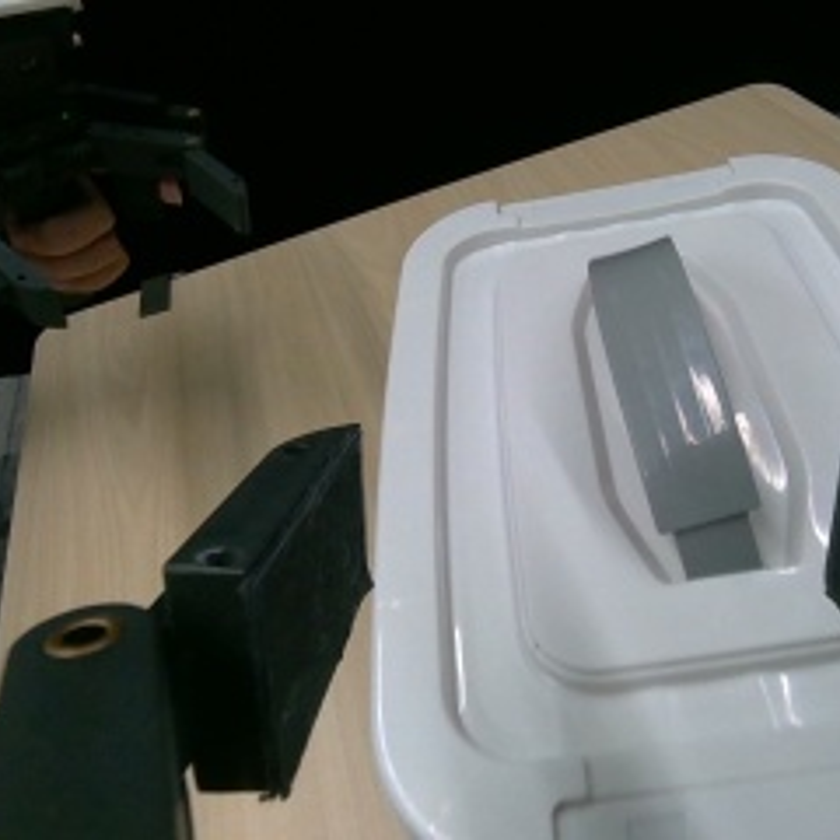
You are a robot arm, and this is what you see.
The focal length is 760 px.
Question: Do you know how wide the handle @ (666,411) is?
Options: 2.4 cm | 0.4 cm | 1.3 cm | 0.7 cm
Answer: 2.4 cm

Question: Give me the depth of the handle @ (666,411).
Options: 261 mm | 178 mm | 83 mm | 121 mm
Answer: 178 mm

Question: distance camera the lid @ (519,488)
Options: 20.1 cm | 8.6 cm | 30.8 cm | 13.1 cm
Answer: 20.1 cm

